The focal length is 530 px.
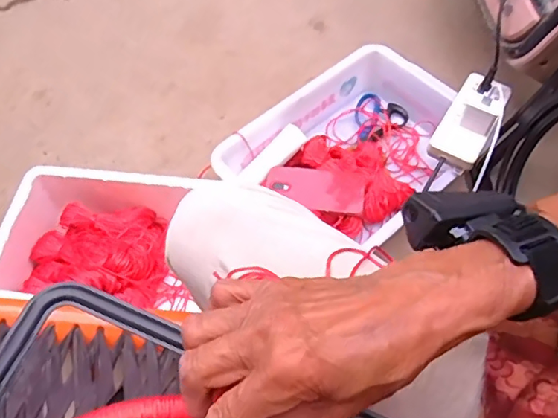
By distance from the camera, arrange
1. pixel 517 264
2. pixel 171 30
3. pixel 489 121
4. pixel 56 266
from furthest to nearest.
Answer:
pixel 171 30 > pixel 489 121 > pixel 56 266 > pixel 517 264

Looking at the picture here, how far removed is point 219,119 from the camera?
1.057 m

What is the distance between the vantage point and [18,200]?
2.472 feet

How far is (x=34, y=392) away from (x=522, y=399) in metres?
0.382

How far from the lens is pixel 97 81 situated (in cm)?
110.4

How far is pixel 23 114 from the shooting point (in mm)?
1023

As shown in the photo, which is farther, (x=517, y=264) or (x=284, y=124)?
(x=284, y=124)

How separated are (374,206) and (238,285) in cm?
61.2

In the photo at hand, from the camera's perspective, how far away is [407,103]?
103.1cm

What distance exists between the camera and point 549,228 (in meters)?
0.289

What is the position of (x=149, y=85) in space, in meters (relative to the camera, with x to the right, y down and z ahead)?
(-0.268, -0.257, 1.105)

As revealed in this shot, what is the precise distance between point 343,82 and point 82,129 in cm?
51.2

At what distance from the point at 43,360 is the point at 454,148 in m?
0.720

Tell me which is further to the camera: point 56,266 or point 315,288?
point 56,266

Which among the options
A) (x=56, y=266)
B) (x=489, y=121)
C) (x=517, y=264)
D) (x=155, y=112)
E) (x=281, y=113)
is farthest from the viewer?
(x=155, y=112)

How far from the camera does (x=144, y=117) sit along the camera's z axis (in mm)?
1064

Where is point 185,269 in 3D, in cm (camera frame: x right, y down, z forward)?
(-7.4, 4.8, 42.1)

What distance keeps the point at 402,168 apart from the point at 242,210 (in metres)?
0.625

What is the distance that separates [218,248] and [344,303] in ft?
0.489

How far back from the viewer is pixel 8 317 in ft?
1.579

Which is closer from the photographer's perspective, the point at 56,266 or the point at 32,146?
the point at 56,266

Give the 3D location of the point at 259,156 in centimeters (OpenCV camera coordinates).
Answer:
(-3.5, -9.2, 93.2)

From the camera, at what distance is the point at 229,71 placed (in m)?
1.143
